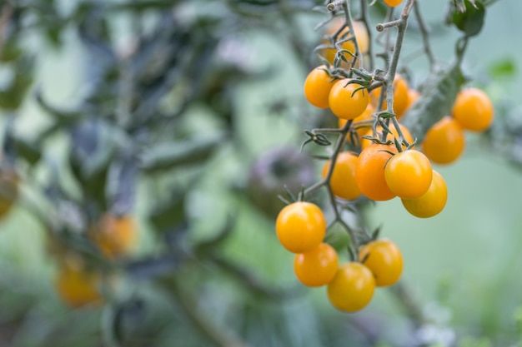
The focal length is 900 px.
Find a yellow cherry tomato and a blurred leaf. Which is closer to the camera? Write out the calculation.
Yellow cherry tomato: pixel (373, 171), depth ≈ 37.4 cm
Blurred leaf: pixel (180, 153), depth ≈ 65.1 cm
Depths: 37.4 < 65.1
Closer to the camera: yellow cherry tomato
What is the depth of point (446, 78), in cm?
44.6
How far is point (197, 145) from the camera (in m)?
0.66
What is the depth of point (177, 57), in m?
0.72
